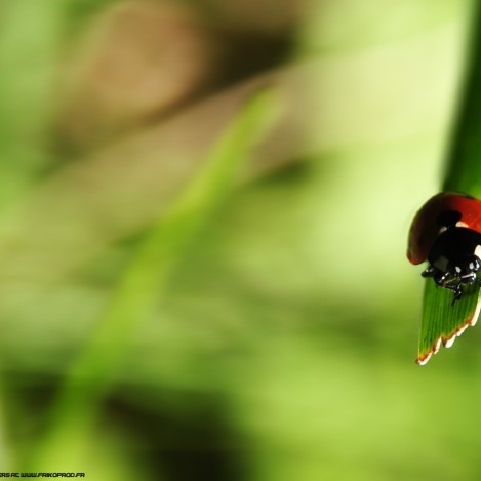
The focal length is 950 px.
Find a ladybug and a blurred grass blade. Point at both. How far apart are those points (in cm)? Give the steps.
Ladybug: at (455, 241), depth ≈ 5.7 cm
Blurred grass blade: at (148, 284), depth ≈ 6.8 cm
Difference in the image plane ≈ 2.0 cm
Depth difference = 6.8 − 5.7 = 1.1 cm
Straight-line distance = √(difference in the image plane² + depth difference²) = √(2.0² + 1.1²) = 2.3 cm
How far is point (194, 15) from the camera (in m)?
0.073
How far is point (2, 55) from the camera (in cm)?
7.0
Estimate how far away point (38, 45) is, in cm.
7.1
